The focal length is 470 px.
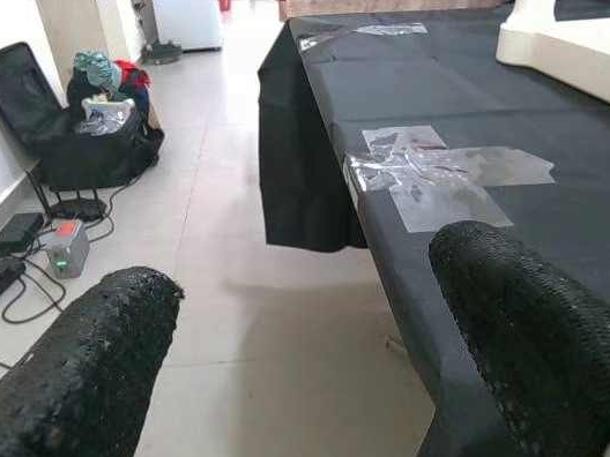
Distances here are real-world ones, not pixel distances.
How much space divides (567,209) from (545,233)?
34 millimetres

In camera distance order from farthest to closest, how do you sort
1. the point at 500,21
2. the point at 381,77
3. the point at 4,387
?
the point at 500,21 → the point at 381,77 → the point at 4,387

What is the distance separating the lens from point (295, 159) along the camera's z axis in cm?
103.0

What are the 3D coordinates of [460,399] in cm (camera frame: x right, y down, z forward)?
(5.5, 6.1, 16.7)

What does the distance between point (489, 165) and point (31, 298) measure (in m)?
1.40

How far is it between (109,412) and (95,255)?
157.3 cm

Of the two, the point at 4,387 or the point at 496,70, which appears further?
the point at 496,70

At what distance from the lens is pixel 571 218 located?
0.27m

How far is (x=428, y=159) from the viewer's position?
0.34m

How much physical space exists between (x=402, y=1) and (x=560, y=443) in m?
1.45

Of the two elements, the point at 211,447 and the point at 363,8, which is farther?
the point at 363,8

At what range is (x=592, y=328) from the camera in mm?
63

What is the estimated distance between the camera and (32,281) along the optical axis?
1.41 meters

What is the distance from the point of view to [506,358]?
7.8cm

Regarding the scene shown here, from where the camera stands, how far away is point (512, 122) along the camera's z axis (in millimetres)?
400

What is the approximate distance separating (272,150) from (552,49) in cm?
62.7

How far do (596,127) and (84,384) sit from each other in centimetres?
42.9

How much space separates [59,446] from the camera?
57mm

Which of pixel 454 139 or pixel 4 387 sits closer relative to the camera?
pixel 4 387

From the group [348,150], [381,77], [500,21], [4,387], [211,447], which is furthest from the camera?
[211,447]

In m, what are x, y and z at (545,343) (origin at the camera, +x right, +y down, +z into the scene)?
(0.034, 0.016, 0.068)

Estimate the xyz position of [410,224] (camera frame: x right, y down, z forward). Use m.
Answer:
(0.059, -0.002, 0.270)

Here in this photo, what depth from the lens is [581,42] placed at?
47.5 cm
